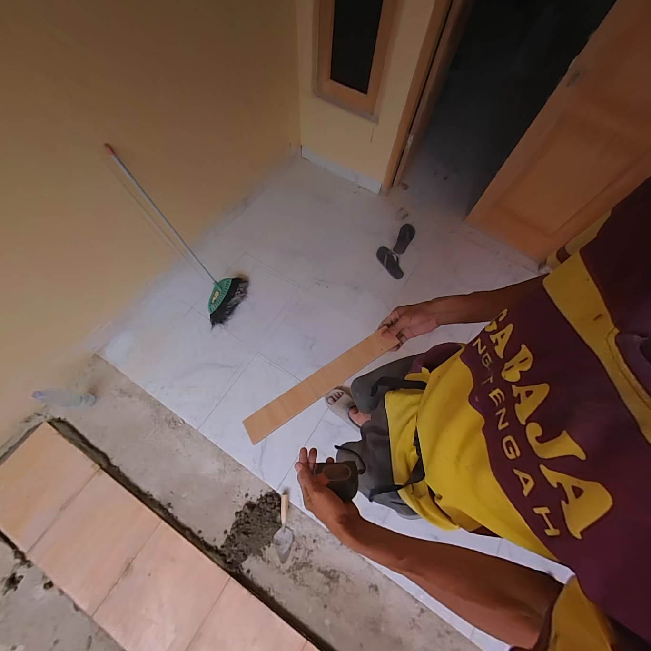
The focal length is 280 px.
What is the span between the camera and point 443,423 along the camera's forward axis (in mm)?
389

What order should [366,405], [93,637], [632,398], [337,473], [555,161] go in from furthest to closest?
[555,161], [93,637], [366,405], [337,473], [632,398]

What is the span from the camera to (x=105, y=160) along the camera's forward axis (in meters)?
1.077

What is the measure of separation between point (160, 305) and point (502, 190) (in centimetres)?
213.5

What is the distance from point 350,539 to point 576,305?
456 millimetres

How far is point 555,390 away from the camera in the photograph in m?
0.228

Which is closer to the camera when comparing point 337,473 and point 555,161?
point 337,473

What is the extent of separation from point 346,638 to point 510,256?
90.03 inches

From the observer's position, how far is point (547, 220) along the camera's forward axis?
65.52 inches

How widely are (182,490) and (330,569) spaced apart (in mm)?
793

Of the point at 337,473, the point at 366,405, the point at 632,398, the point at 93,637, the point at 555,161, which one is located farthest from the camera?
the point at 555,161

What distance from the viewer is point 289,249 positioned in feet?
6.254

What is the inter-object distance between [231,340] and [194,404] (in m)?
0.390

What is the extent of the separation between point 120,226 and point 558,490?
5.543 feet

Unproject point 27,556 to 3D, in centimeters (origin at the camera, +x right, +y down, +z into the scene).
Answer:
(-131.2, 101.7, 123.0)

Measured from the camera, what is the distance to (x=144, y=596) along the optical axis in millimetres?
1185

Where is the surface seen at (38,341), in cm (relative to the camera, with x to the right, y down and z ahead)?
(-143.8, 8.0, 139.9)

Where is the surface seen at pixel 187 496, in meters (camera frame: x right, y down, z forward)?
(-0.668, 0.830, 1.356)

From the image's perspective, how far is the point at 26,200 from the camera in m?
1.134

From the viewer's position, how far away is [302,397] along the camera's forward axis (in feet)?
2.061

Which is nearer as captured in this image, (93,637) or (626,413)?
(626,413)

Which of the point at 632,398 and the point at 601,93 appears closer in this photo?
the point at 632,398

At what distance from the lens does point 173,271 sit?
1.557 metres
